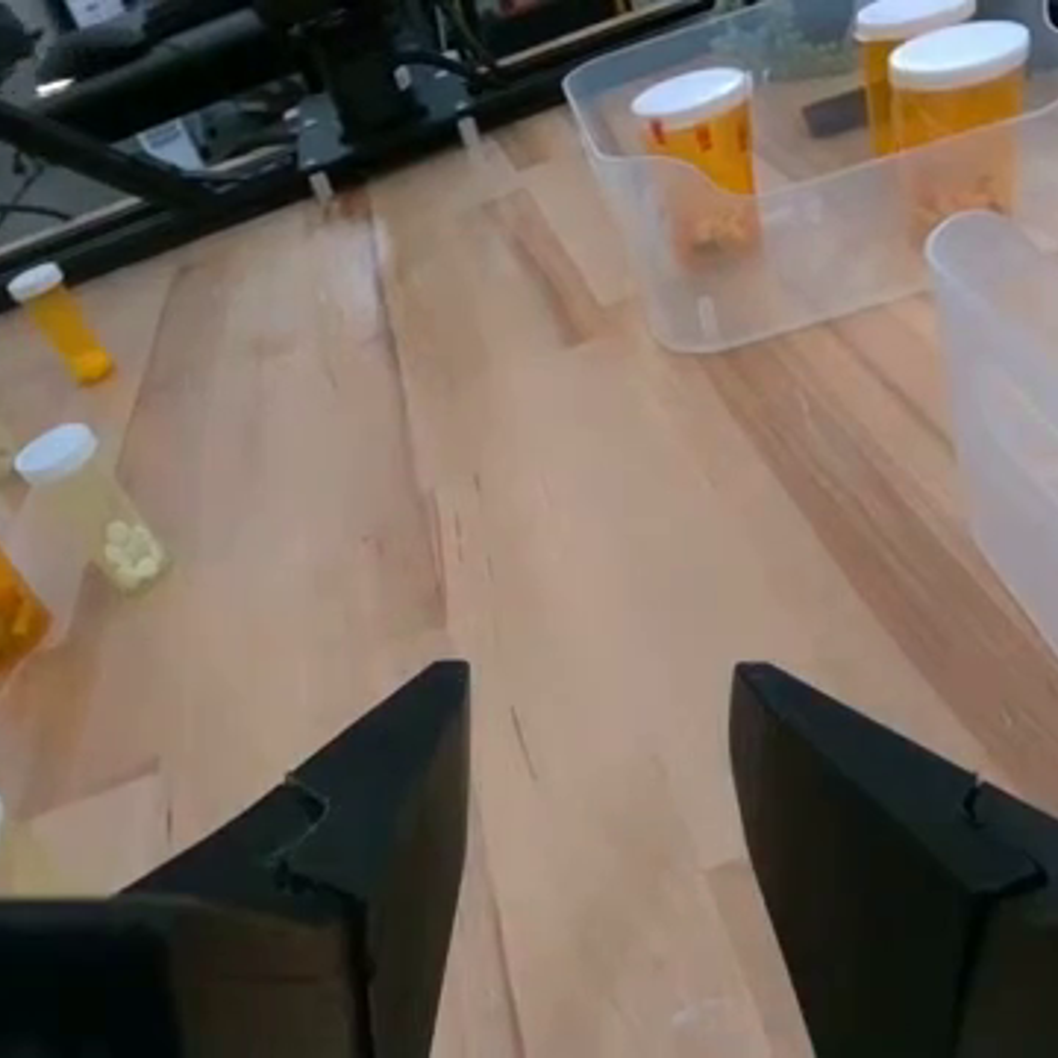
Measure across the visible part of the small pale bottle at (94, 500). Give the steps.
True size ≈ 6.5 cm
Endpoints: (42, 436), (157, 578)
Size in the image = sqrt((157 - 42)^2 + (578 - 436)^2) = 183 px
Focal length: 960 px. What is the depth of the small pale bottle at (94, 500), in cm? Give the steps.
Distance = focal length * true size / size in the image = 960 * 6.5 / 183 = 34.1 cm
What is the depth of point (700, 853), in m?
0.21
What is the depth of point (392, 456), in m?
0.37
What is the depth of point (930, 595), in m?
0.24
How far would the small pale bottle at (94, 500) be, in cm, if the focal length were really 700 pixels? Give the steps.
Distance = focal length * true size / size in the image = 700 * 6.5 / 183 = 24.9 cm
